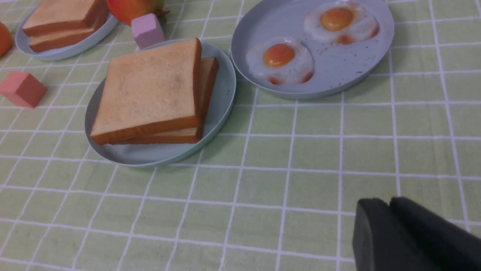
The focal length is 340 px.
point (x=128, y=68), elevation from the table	1.8 in.
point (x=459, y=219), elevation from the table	0.0 in.
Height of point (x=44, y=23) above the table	1.5 in.
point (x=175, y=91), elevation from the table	1.8 in.
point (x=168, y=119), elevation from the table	1.8 in.
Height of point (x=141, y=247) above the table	0.0 in.
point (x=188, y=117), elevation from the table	1.7 in.
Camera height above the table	11.4 in.
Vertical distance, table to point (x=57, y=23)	1.4 in.
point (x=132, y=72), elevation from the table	1.8 in.
